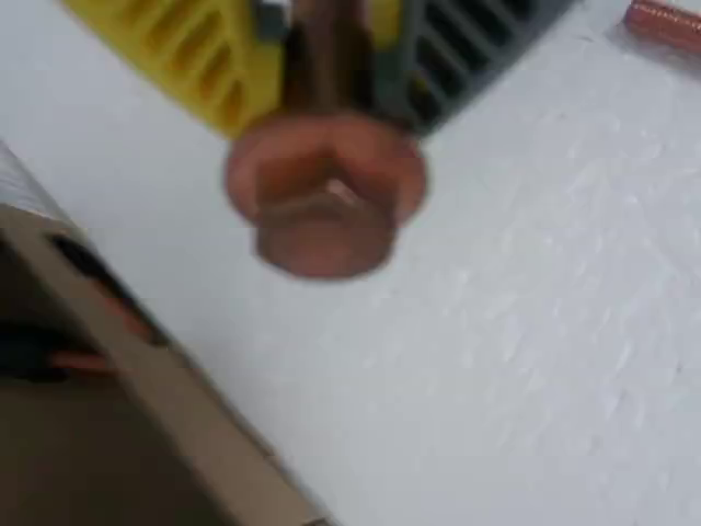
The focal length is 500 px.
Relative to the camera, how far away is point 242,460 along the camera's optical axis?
27.4 cm

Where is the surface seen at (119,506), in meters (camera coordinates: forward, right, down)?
(0.260, -0.114, 0.130)

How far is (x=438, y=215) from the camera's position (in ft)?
1.002

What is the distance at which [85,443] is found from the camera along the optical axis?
25.8cm

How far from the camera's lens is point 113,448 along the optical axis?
10.27 inches

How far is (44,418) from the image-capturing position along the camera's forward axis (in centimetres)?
25.3

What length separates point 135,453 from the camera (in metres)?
0.263

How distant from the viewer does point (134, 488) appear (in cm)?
26.3

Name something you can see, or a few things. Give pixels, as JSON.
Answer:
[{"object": "copper bolt", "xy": [325, 197]}]

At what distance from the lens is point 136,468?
0.263 meters
